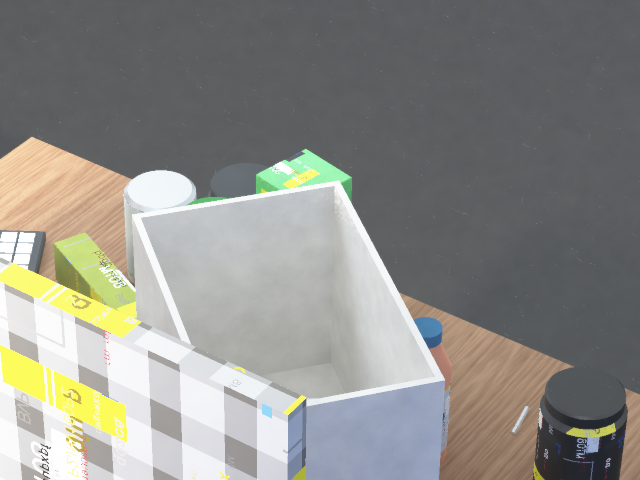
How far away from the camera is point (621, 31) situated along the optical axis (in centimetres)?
421.8

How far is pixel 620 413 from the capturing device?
6.492 ft

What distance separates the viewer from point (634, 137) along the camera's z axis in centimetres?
393.1

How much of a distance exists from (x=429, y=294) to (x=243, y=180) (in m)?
1.313

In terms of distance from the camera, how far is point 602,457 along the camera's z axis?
1.990 m

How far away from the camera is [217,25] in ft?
13.828

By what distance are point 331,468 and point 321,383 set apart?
310 mm

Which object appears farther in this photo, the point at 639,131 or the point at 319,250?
the point at 639,131

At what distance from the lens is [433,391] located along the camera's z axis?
1863 millimetres

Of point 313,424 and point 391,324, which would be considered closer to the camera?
point 313,424

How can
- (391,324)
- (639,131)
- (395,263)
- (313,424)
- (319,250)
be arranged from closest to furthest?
(313,424) < (391,324) < (319,250) < (395,263) < (639,131)

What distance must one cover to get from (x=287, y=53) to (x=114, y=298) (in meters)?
1.970

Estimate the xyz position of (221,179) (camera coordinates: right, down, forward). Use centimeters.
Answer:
(-10.2, -6.2, 228.6)

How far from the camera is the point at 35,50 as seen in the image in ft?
13.566

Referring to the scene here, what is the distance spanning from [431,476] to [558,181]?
1.948 meters

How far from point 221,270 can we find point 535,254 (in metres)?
1.615

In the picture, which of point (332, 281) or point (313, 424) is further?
point (332, 281)

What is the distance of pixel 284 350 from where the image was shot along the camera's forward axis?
7.166 ft

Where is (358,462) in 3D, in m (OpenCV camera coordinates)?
(0.033, 0.189, 1.886)

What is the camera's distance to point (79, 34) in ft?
13.721

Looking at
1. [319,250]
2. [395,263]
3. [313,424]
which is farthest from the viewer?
[395,263]

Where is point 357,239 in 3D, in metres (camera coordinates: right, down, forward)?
(0.034, 0.000, 2.033)

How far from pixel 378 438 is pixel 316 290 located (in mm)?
304
